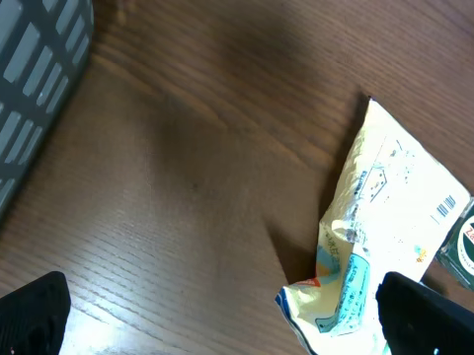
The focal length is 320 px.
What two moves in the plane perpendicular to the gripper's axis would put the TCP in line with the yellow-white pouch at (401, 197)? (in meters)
0.141 to the right, 0.051 down
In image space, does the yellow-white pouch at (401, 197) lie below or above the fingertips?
above
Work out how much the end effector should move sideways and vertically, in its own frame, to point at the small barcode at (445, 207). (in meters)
0.187 to the right, 0.066 down
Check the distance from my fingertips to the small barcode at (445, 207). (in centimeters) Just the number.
25.2
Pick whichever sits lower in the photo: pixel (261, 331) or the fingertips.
pixel (261, 331)
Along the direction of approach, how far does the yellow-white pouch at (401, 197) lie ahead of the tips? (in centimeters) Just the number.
14.5
